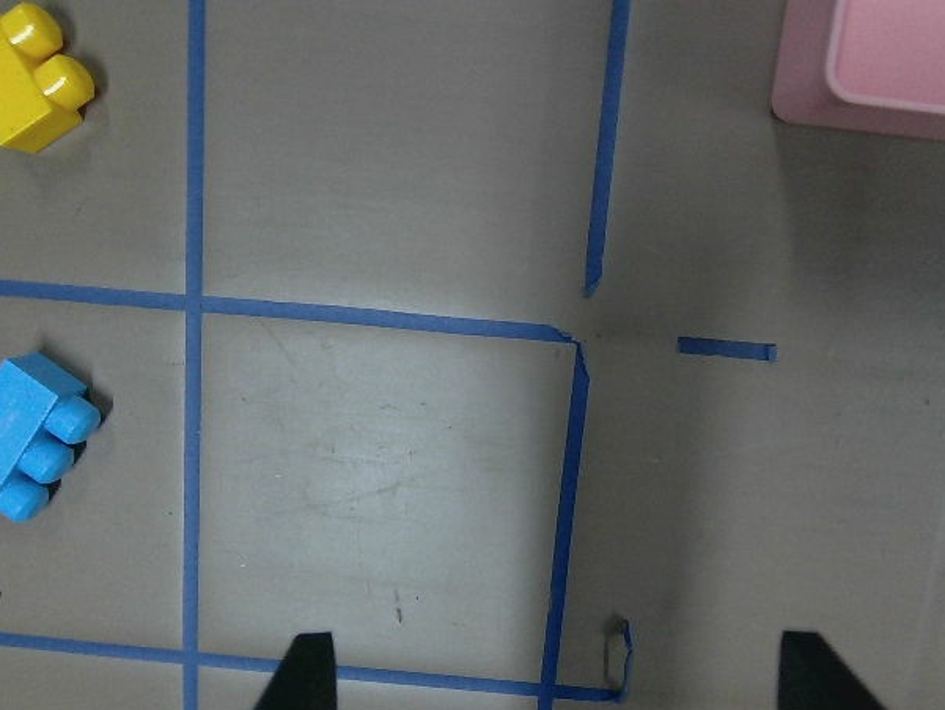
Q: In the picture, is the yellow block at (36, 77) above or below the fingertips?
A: In the picture, the yellow block at (36, 77) is above the fingertips.
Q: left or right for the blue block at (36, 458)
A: Left, that's it.
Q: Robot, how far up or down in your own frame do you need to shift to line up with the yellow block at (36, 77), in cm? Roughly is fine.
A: The yellow block at (36, 77) is 19 cm up.
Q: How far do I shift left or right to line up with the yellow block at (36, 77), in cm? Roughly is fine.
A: That's 27 cm left.
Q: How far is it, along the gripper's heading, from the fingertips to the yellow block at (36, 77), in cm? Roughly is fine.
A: About 26 cm, forward only.
